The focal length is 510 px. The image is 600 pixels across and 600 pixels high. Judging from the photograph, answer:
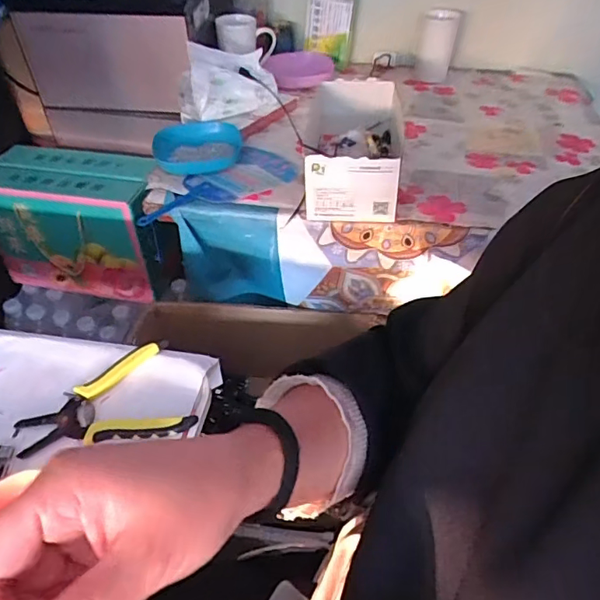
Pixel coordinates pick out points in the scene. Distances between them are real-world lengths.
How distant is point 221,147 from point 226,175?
7.8 centimetres

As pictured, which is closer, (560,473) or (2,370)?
(560,473)

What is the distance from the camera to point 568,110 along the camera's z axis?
909 millimetres

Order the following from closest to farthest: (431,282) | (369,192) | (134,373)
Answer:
(134,373)
(369,192)
(431,282)

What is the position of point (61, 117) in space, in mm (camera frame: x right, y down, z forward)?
(-452, -345, 960)

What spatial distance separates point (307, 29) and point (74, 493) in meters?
1.06

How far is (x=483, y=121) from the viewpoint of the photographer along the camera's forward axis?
2.899 ft

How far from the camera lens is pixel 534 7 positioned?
3.427ft

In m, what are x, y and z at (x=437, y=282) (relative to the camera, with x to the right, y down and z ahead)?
(0.202, -0.026, 0.749)

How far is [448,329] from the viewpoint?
11.96 inches

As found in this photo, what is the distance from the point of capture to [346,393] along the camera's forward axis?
0.32m

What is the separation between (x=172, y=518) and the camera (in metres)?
0.21

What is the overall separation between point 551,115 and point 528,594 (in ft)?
2.91

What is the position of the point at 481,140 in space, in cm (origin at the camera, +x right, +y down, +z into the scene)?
(29.6, -26.1, 82.9)

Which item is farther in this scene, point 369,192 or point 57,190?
point 57,190

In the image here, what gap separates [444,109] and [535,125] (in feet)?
0.52

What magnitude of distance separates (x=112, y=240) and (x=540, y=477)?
0.84m

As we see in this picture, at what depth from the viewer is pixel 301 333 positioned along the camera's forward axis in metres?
0.86

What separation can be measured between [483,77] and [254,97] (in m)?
0.49

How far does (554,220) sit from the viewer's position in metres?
0.27

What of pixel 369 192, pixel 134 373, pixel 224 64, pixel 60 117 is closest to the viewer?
pixel 134 373

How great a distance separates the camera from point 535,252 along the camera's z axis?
0.26 metres
